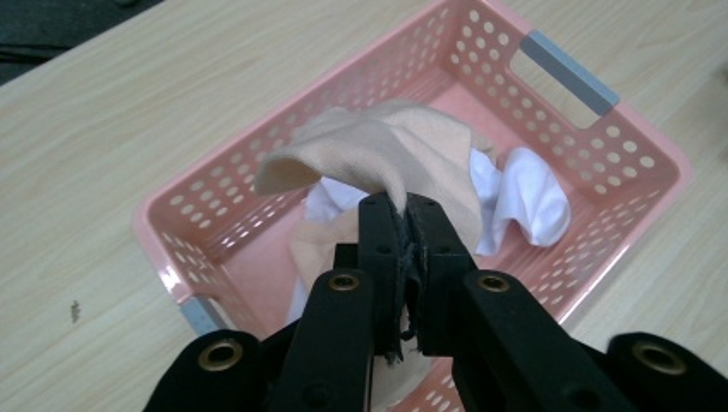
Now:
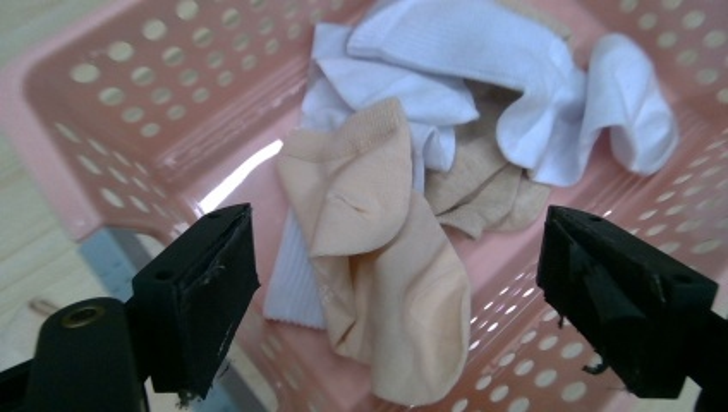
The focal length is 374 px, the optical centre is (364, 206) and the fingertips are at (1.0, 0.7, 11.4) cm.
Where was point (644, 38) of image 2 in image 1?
[544, 149]
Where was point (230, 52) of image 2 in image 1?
[257, 173]
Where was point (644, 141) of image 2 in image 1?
[545, 222]
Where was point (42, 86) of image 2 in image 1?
[156, 213]
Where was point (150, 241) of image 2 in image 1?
[214, 302]
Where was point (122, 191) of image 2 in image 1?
[196, 271]
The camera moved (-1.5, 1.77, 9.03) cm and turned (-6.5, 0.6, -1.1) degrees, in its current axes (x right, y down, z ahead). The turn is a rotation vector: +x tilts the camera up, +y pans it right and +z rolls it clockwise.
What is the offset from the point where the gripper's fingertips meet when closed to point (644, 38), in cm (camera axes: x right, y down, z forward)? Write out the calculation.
Match in image 1: (544, 149)
Lens distortion: small
Without the rotation = (544, 149) rotated by (6.5, -0.6, 1.1) degrees = (545, 109)
Disparity in x = 545 - 644 = -99 px
Pixels from centre = 545 - 364 = 181 px
Depth = (focal length * move right - pixels from centre * move ahead) / disparity = (374 * (-1.5) - 181 * 9.03) / (-99) = (-561 - 1634.43) / (-99) = -2195.43 / (-99) = 22.2 cm
Right of the camera: about 16.9 cm
Down from the camera: about -10.0 cm
Offset = (right, down, depth) - fingertips = (16.9, -10.0, 22.2) - (1.0, 0.7, 11.4) = (15.9, -10.7, 10.8) cm
Would closing now pinch that exact spot? no
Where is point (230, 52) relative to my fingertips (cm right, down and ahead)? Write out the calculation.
Match in image 1: (257, 173)
Lens distortion: small
Without the rotation = (257, 173) rotated by (6.5, -0.6, 1.1) degrees = (252, 127)
Disparity in y = 127 - 52 = 75 px
Pixels from centre = 127 - 206 = -79 px
Depth = (focal length * move down - pixels from centre * move ahead) / disparity = (374 * 1.77 - (-79) * 9.03) / 75 = (661.98 - (-713.37)) / 75 = 1375.35 / 75 = 18.3 cm
Right of the camera = (x - centre x) * depth / focal length = (230 - 364) * 18.3 / 374 = -6.6 cm
Down from the camera = (y - centre y) * depth / focal length = (52 - 206) * 18.3 / 374 = -7.5 cm
Offset = (right, down, depth) - fingertips = (-6.6, -7.5, 18.3) - (1.0, 0.7, 11.4) = (-7.6, -8.2, 6.9) cm
Would closing now pinch that exact spot? no
